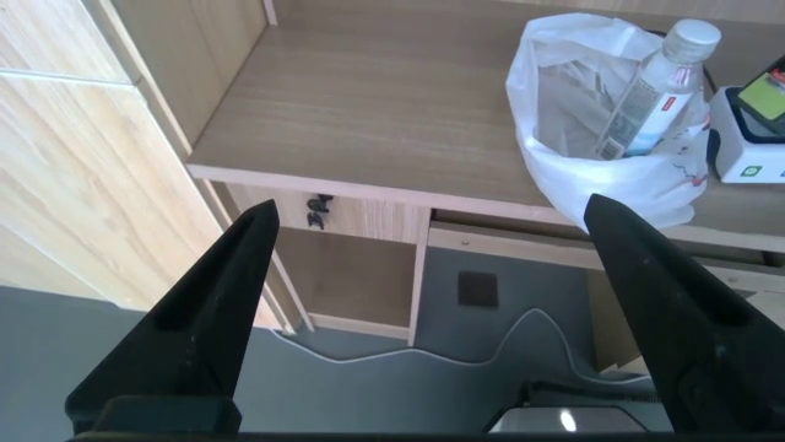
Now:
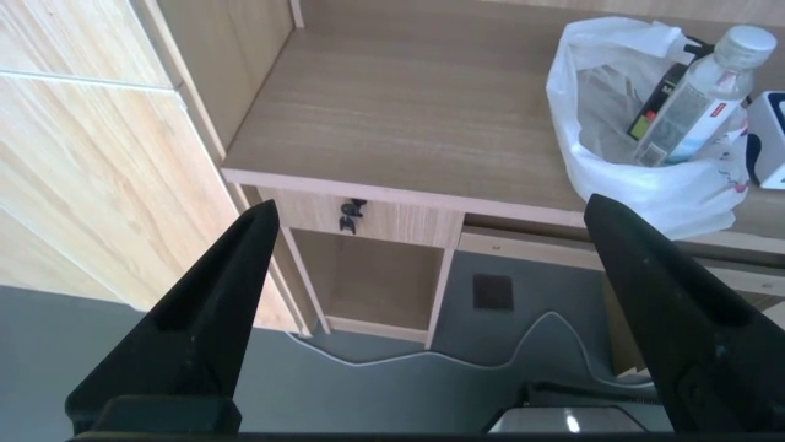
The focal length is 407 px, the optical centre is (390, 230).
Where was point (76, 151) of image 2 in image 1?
[44, 148]
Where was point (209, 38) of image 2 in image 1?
[170, 35]
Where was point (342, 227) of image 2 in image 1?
[311, 223]
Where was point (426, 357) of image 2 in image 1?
[409, 354]
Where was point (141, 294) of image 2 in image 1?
[123, 291]
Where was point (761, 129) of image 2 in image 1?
[719, 124]
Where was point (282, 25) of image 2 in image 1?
[255, 22]
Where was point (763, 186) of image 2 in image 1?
[724, 180]
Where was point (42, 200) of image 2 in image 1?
[15, 197]
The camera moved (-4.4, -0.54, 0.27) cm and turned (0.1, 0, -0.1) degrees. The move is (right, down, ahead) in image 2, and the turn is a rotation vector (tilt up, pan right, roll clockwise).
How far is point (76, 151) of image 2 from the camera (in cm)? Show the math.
Match in image 1: (44, 148)
Lens distortion: small
Corrected for the turn = (44, 148) rotated by (-0.1, 0, 0.1) degrees = (44, 148)
Shift in x = 44 - 76 = -32 px
Pixels from centre = 44 - 390 = -346 px
Depth = (focal length · move right - pixels from centre · move ahead) / shift = (407 · (-4.4) - (-346) · 0.27) / (-32) = (-1790.8 - (-93.42)) / (-32) = -1697.38 / (-32) = 53.0 cm
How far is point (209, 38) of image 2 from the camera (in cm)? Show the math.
Match in image 1: (170, 35)
Lens distortion: small
Corrected for the turn = (170, 35) rotated by (-0.1, 0, 0.1) degrees = (171, 35)
Shift in x = 171 - 209 = -38 px
Pixels from centre = 171 - 390 = -219 px
Depth = (focal length · move right - pixels from centre · move ahead) / shift = (407 · (-4.4) - (-219) · 0.27) / (-38) = (-1790.8 - (-59.13)) / (-38) = -1731.67 / (-38) = 45.6 cm
